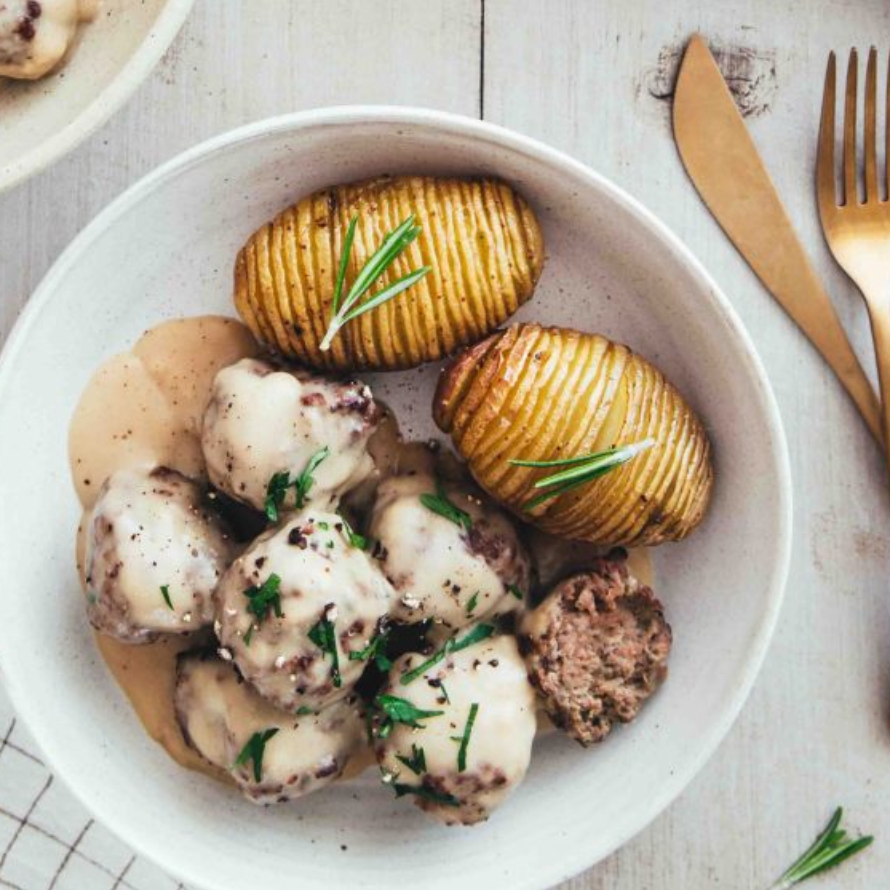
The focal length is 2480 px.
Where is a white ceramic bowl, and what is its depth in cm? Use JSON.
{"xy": [361, 815], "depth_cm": 69.9}
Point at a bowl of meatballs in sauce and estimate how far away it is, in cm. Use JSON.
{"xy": [374, 515], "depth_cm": 67.3}
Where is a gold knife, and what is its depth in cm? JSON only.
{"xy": [815, 313], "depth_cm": 72.1}
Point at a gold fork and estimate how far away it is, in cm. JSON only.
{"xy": [873, 278], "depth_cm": 72.1}
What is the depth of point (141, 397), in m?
0.701
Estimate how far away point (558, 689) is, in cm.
66.8
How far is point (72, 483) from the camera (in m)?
0.698
